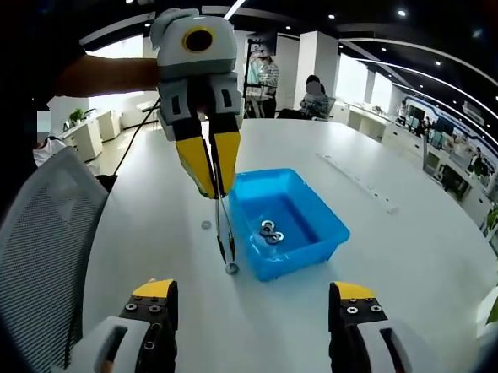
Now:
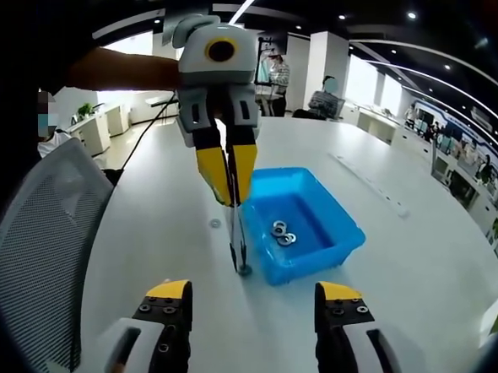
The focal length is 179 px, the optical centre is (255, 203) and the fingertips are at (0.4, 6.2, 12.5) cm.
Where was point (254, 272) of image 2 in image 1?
[242, 271]
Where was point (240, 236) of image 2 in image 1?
[227, 229]
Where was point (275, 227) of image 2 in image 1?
[263, 226]
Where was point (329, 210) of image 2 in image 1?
[315, 208]
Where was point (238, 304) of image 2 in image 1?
[228, 301]
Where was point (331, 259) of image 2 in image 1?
[317, 255]
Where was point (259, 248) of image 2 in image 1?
[248, 247]
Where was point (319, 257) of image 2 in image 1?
[306, 253]
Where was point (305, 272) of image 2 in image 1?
[293, 268]
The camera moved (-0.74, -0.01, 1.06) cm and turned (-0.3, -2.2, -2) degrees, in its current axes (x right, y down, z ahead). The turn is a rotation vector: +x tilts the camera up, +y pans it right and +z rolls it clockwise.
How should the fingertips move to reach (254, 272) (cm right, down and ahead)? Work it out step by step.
Match in image 1: (242, 271)
Lens distortion: small
Corrected for the turn = (242, 271) rotated by (0.3, 2.2, 2) degrees = (247, 269)
Disparity in x = 247 − 254 = -7 px, too small to triangulate
Depth by eye ≈ 19.6 cm
Right of the camera ≈ -0.2 cm
Down from the camera ≈ 8.1 cm
From the fingertips = (right, down, depth) − fingertips = (-0.2, 8.1, 19.6) − (0.4, 6.2, 12.5) = (-0.6, 1.9, 7.1) cm
If I closed now, would that point be between the fingertips? no
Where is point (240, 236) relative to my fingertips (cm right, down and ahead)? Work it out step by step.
Match in image 1: (227, 229)
Lens distortion: small
Corrected for the turn = (227, 229) rotated by (0.3, 2.2, 2) degrees = (233, 227)
Disparity in y = 227 − 236 = -9 px, too small to triangulate
Depth by eye ≈ 15.7 cm
Right of the camera = (x − centre x) × depth ÷ focal length = (240 − 255) × 15.7 ÷ 179 = -1.3 cm
Down from the camera = (y − centre y) × depth ÷ focal length = (236 − 203) × 15.7 ÷ 179 = 2.9 cm
From the fingertips = (right, down, depth) − fingertips = (-1.3, 2.9, 15.7) − (0.4, 6.2, 12.5) = (-1.7, -3.3, 3.2) cm
If I closed now, would that point be between the fingertips? no
